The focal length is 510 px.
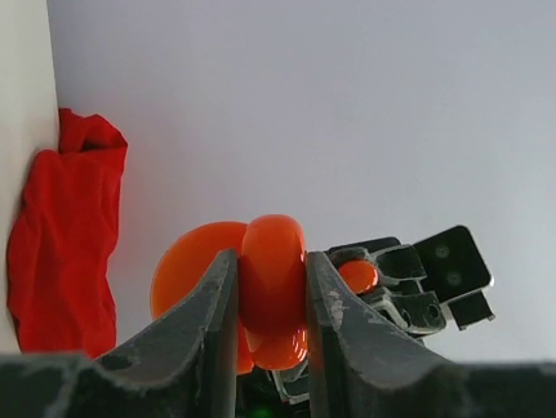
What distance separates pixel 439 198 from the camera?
2.676 ft

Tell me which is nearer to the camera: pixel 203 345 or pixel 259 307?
pixel 203 345

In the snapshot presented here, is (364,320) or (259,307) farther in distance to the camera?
(259,307)

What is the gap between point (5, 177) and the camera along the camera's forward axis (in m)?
0.433

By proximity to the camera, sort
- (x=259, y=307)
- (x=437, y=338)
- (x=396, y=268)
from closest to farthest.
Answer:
(x=259, y=307) < (x=396, y=268) < (x=437, y=338)

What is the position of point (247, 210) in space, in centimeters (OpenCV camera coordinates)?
(-4.7, 0.3, 76.4)

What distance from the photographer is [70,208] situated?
0.496 meters

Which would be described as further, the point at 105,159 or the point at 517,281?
the point at 517,281

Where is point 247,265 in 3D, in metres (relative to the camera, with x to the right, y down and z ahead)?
(-0.009, 0.016, 0.142)

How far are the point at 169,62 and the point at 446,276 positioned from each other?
527 millimetres

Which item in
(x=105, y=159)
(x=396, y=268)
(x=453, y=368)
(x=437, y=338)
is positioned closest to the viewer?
(x=453, y=368)

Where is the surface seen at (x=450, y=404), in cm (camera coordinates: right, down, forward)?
(1.4, 1.6, 4.0)

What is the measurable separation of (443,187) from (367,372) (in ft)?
2.597

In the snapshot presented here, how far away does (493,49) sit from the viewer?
2.560 feet

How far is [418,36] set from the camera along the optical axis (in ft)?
2.476

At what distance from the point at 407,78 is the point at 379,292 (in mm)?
631

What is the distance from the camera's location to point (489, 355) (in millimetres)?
899

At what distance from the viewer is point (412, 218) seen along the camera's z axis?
0.814 m

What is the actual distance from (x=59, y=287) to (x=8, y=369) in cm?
47.3

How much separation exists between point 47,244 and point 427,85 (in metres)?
0.588

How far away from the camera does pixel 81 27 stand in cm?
67.0

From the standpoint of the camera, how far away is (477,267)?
308 mm

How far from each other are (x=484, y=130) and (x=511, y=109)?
58mm
